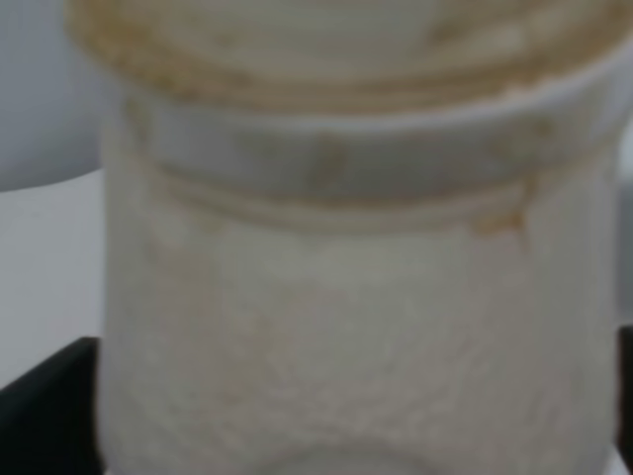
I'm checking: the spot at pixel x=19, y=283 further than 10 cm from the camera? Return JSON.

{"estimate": true}

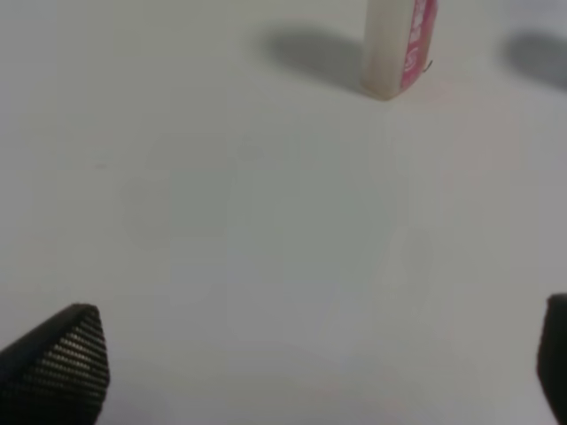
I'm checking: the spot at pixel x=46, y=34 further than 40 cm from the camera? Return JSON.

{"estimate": true}

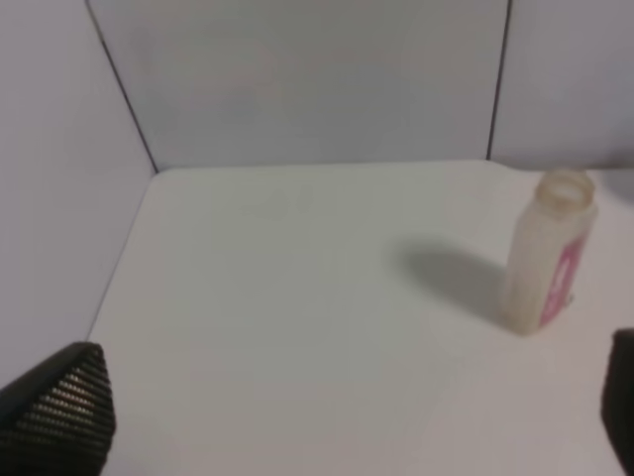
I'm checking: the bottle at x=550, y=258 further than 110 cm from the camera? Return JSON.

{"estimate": false}

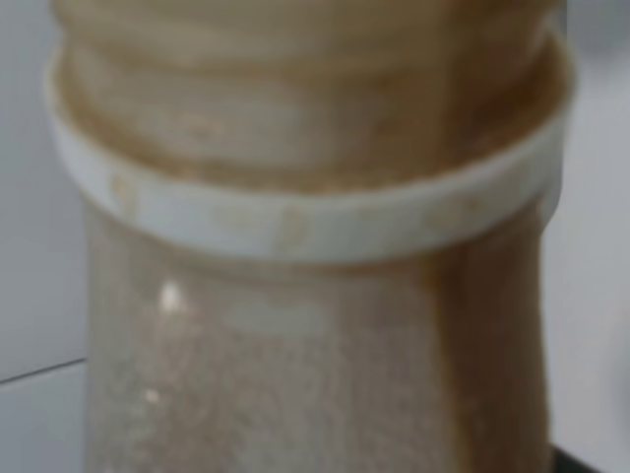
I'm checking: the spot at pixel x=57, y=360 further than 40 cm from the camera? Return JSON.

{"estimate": true}

